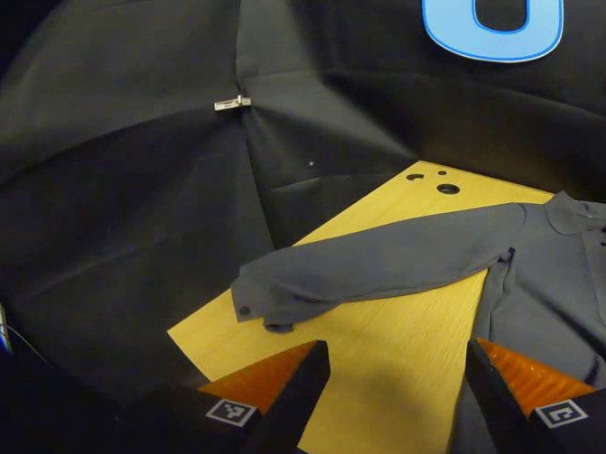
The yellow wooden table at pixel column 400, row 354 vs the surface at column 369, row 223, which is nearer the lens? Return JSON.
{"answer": "yellow wooden table at pixel column 400, row 354"}

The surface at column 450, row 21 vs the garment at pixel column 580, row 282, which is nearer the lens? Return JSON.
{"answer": "garment at pixel column 580, row 282"}

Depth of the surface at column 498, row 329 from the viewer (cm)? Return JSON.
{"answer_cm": 26.0}

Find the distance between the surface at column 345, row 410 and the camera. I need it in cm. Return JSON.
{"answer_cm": 24.1}

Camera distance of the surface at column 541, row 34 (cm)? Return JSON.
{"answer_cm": 27.2}

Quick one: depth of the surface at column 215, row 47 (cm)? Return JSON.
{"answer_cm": 61.0}

